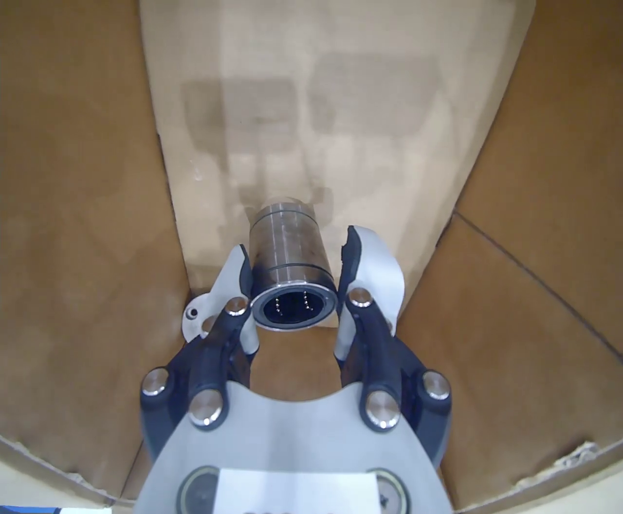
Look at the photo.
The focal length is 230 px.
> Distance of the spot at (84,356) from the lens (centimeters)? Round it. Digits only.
11
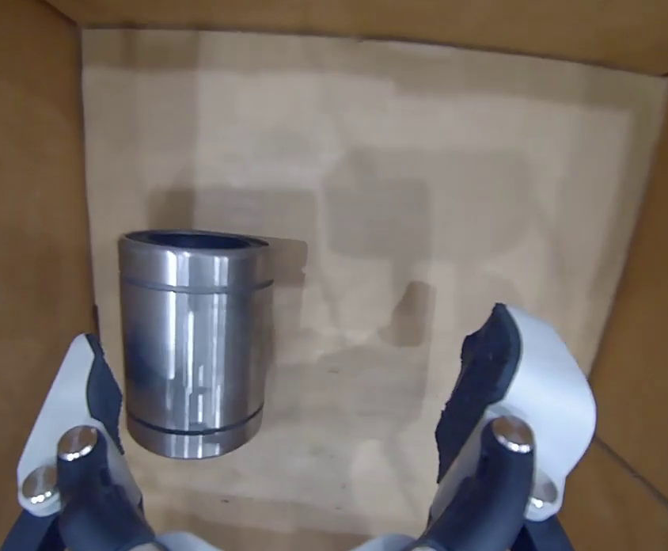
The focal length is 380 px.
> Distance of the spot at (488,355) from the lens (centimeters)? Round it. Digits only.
10
